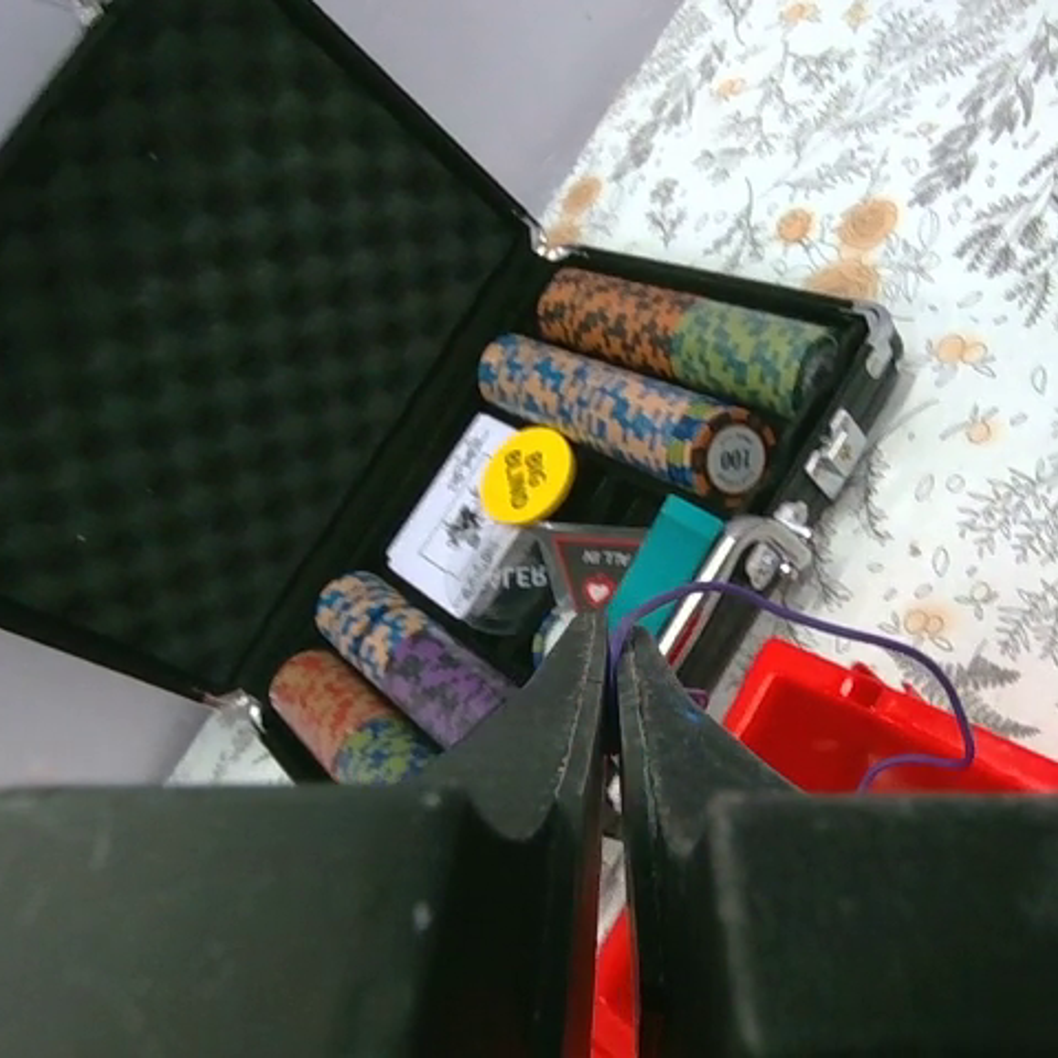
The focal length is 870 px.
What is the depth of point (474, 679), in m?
0.355
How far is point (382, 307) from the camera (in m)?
0.435
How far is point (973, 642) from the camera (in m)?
0.297
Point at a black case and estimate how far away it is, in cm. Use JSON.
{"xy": [230, 276], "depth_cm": 39.2}
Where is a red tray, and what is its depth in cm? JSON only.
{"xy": [818, 717], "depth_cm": 25.2}
